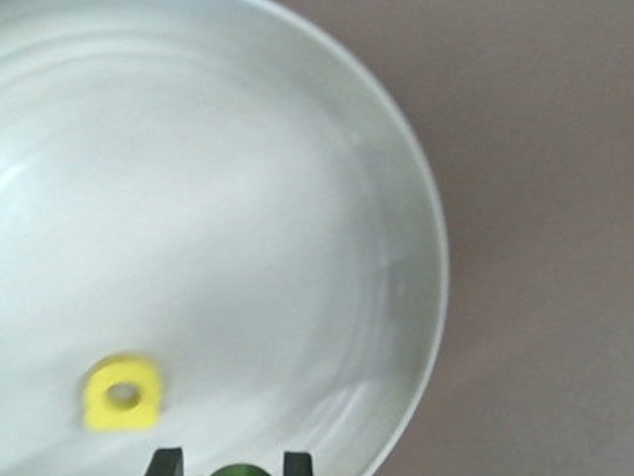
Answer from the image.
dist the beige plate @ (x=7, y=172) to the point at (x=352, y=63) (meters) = 0.11
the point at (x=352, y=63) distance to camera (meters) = 0.18
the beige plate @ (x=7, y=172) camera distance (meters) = 0.17
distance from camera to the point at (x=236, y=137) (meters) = 0.19
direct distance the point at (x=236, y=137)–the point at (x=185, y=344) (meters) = 0.07
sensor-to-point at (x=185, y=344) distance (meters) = 0.20
